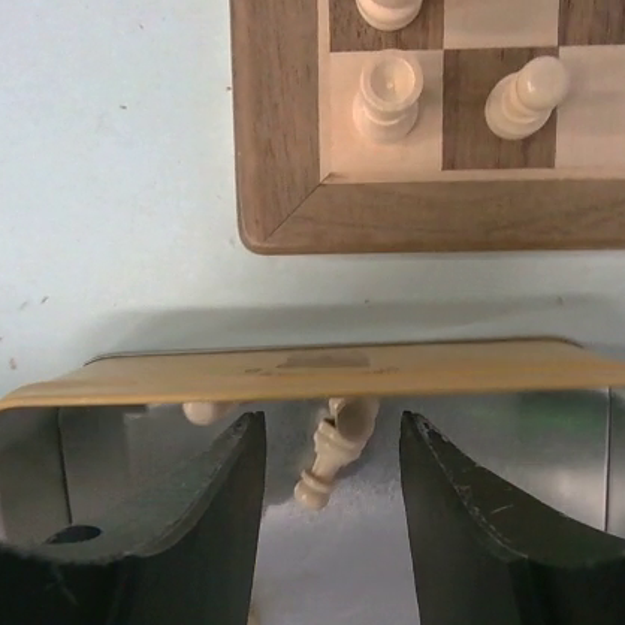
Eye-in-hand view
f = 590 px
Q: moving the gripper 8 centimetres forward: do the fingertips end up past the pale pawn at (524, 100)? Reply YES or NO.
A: YES
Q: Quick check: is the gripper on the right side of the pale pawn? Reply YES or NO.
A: NO
